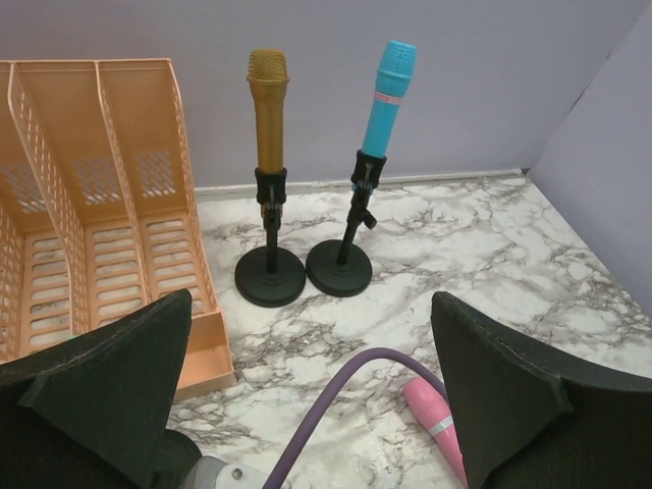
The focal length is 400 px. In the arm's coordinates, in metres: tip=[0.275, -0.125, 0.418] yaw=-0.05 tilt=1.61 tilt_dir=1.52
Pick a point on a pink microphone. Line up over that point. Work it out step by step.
Pink microphone: at (429, 406)
Going straight down, the gripper lands: below the picture
Error right in the picture ≈ 0.203 m
Error up in the picture ≈ 0.103 m
Picture right, in the arm's axes = (cos(yaw), sin(yaw)) = (cos(-0.05), sin(-0.05)) = (0.999, -0.050)
Picture up, in the arm's axes = (-sin(yaw), cos(yaw)) = (0.050, 0.999)
Move = error right × picture right + error up × picture up = 0.203 × (0.999, -0.050) + 0.103 × (0.050, 0.999) = (0.208, 0.093) m
New position = tip + move = (0.275, -0.125) + (0.208, 0.093) = (0.483, -0.032) m
Distance to move = √(0.208² + 0.093²) = 0.228 m
Lined up before the move (within 0.02 m)? 0.228 ≥ 0.02, so no
